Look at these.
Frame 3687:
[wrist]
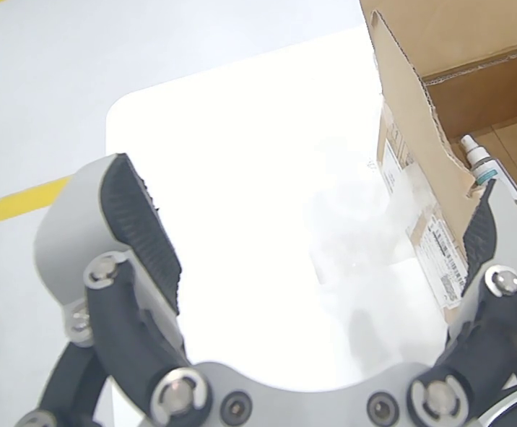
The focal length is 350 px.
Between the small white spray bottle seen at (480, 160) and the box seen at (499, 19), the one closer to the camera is the box.
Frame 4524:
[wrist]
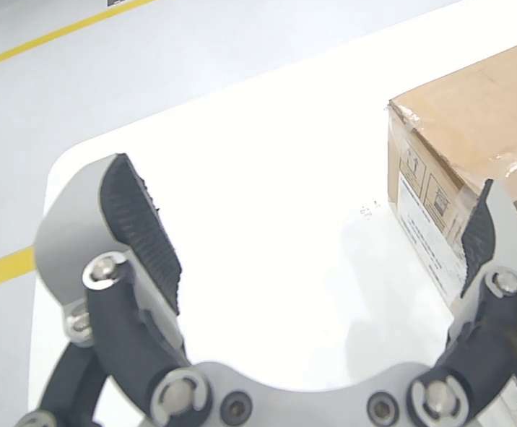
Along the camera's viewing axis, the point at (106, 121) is sixty inches out.
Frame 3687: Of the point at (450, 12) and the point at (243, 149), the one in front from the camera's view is the point at (450, 12).
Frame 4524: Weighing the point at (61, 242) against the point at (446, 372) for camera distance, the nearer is the point at (446, 372).
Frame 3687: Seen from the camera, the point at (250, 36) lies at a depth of fifty-seven inches.
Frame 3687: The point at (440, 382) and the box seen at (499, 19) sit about seventeen inches from each other.
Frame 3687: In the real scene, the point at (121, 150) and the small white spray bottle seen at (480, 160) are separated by twenty-two inches, point to point.
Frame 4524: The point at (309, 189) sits seventeen inches from the camera.
